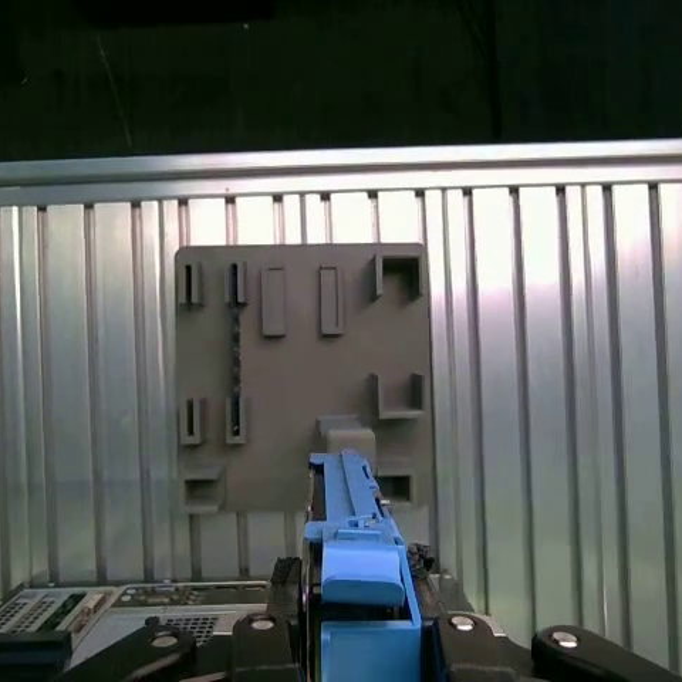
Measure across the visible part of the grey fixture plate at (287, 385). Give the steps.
Real span ≈ 21.2 cm
Opposite edges: (300, 245), (305, 505)
Span in the image = √((305 − 300)² + (505 − 245)²) = 260 px
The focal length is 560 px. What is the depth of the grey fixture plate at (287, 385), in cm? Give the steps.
Depth = focal length × real span / span in the image = 560 × 21.2 / 260 = 45.7 cm
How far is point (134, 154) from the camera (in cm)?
128.3
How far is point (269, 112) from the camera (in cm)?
128.4
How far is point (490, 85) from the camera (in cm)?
129.3
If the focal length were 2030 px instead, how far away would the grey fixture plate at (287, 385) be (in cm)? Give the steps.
Depth = focal length × real span / span in the image = 2030 × 21.2 / 260 = 165.5 cm
